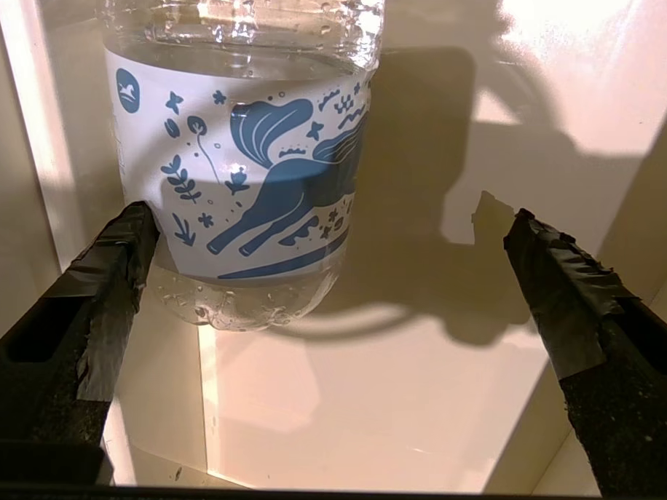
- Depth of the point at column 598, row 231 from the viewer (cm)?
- 15.9 cm
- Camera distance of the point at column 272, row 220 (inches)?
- 4.4 in
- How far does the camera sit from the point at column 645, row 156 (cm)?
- 14.4 cm
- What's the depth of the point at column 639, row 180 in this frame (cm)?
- 14.8 cm
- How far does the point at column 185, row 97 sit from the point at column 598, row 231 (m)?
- 0.136 m
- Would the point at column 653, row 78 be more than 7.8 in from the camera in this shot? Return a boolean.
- False
